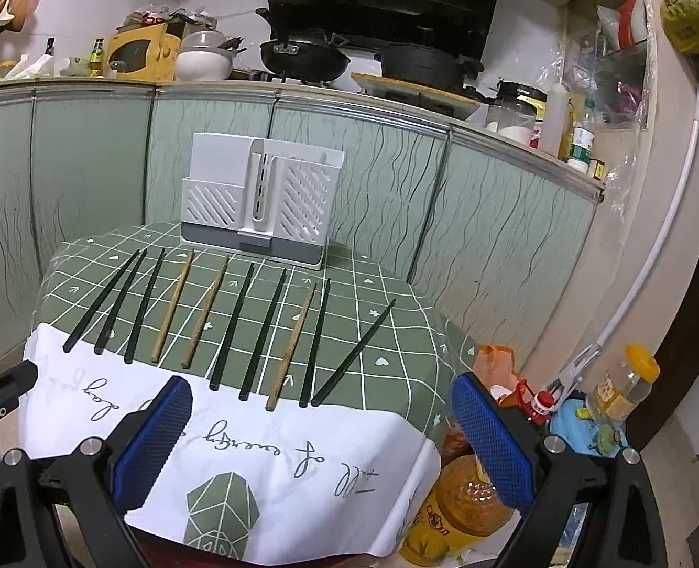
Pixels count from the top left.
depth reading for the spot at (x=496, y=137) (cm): 65.1
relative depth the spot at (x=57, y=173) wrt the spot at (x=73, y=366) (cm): 33.2
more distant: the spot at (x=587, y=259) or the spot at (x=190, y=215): spot at (x=587, y=259)
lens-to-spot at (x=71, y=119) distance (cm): 50.9
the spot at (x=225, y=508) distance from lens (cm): 15.5
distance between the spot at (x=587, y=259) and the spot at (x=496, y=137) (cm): 38.7
